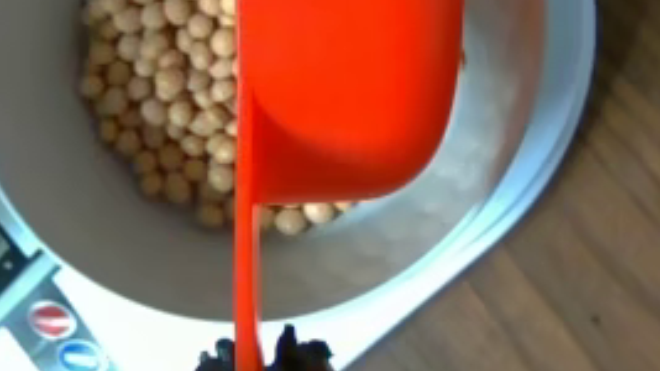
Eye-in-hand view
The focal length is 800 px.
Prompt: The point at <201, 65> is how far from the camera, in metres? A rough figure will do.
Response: Around 0.19 metres

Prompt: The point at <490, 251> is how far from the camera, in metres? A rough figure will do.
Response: Around 0.23 metres

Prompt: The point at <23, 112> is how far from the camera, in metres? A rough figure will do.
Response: Around 0.17 metres

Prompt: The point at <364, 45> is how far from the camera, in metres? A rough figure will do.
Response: Around 0.09 metres

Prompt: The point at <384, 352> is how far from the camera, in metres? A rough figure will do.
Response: Around 0.24 metres

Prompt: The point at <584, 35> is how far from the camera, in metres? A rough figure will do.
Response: Around 0.19 metres

